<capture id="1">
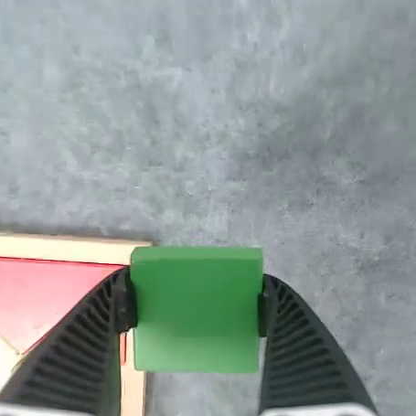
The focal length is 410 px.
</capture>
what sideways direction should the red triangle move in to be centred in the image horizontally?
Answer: Right.
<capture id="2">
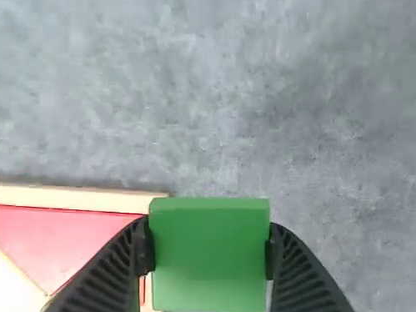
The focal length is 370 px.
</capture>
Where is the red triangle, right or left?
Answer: Left.
